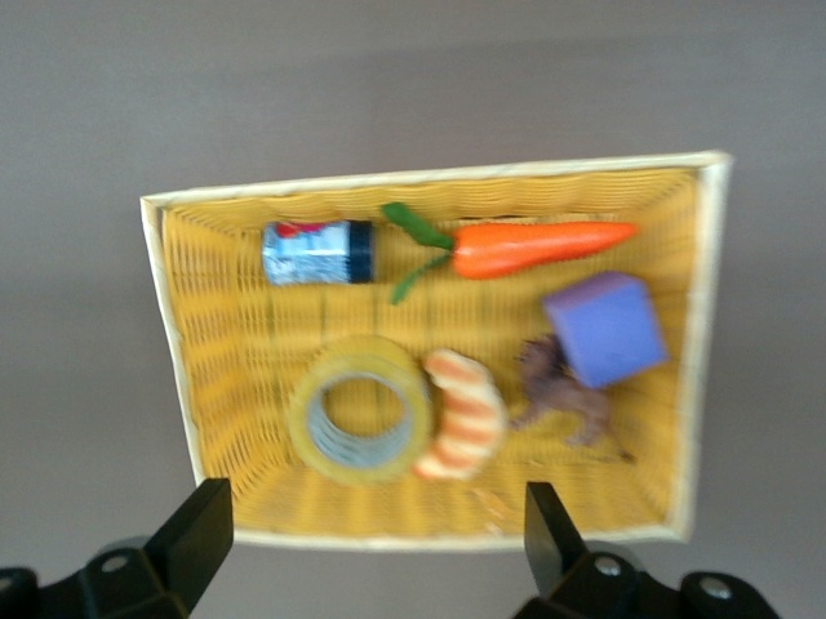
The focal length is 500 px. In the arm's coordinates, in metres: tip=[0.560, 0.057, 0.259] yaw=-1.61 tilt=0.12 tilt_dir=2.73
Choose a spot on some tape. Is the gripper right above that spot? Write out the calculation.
Tape: at (360, 427)
Going straight down, the gripper lands at: (413, 312)
Error right in the picture ~ -0.048 m
Error up in the picture ~ -0.106 m
Picture right, in the arm's axes = (cos(yaw), sin(yaw)) = (cos(-1.61), sin(-1.61)) = (-0.039, -0.999)
Picture up, in the arm's axes = (-sin(yaw), cos(yaw)) = (0.999, -0.039)
Move = error right * picture right + error up * picture up = -0.048 * (-0.039, -0.999) + (-0.106) * (0.999, -0.039) = (-0.104, 0.052) m
New position = tip + move = (0.560, 0.057) + (-0.104, 0.052) = (0.456, 0.109) m
Length of the move = sqrt((-0.104)**2 + 0.052**2) = 0.116 m
Lined up (within 0.02 m)? 0.116 >= 0.02, so no
